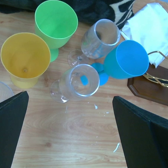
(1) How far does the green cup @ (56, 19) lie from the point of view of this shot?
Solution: 335 mm.
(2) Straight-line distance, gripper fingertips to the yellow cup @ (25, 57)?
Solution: 217 mm.
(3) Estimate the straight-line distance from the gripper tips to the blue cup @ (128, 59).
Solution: 259 mm.
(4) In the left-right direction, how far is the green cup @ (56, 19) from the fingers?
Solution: 38 mm left.
